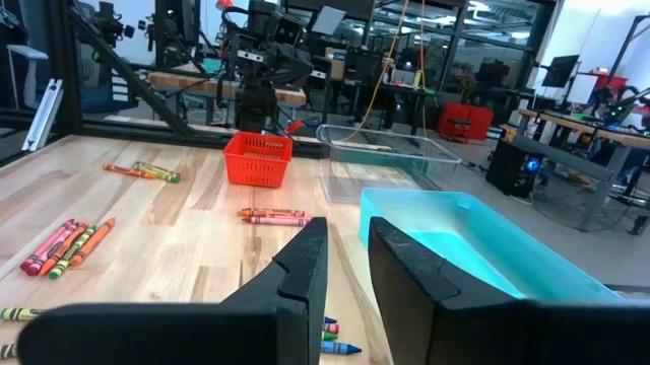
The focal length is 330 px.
If the blue crayon located at 330,348 and the pink crayon located at 51,239 were packed into a tray keeping their left-to-right order from the photo, which end would the pink crayon located at 51,239 go in, left or right?
=> left
If the arm on the image's left takes whichever of the two is further left, which does it take, the blue crayon located at 330,348 or the pink crayon located at 51,239?
=> the pink crayon
